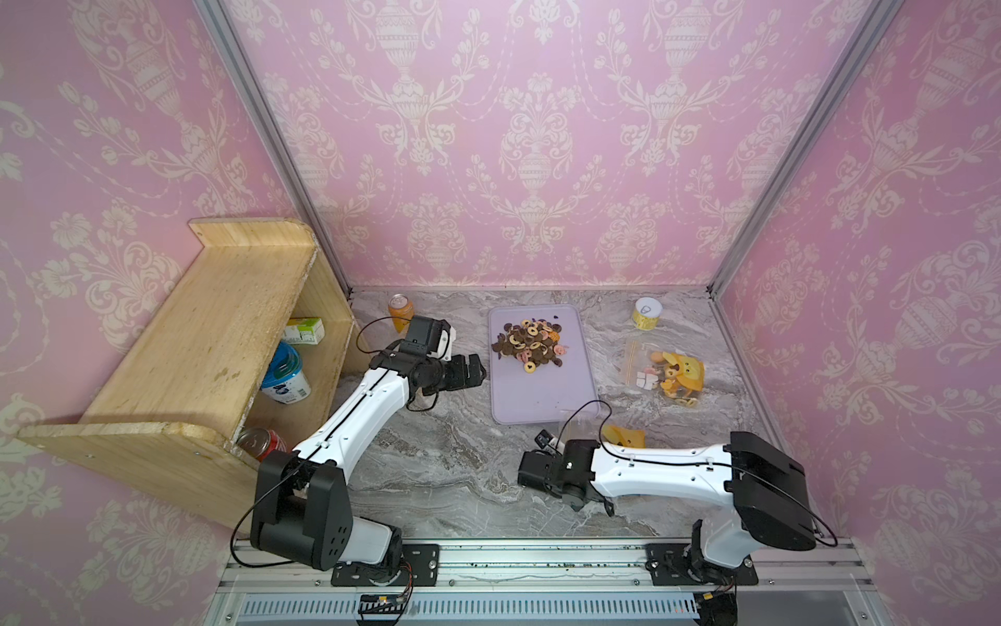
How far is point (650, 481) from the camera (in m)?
0.500
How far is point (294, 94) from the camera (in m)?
0.830
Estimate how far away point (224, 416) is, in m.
0.497
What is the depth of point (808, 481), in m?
0.895
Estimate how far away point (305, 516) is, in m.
0.421
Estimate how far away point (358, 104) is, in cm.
84.2
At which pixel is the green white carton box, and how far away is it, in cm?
(307, 330), 79.1 cm
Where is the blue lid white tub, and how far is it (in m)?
(284, 382), 0.683 m
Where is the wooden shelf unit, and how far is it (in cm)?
(256, 332), 58.3 cm
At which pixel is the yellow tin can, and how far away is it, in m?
(646, 312), 1.099 m
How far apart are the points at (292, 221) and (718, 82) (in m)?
0.884
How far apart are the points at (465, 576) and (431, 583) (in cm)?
6.5
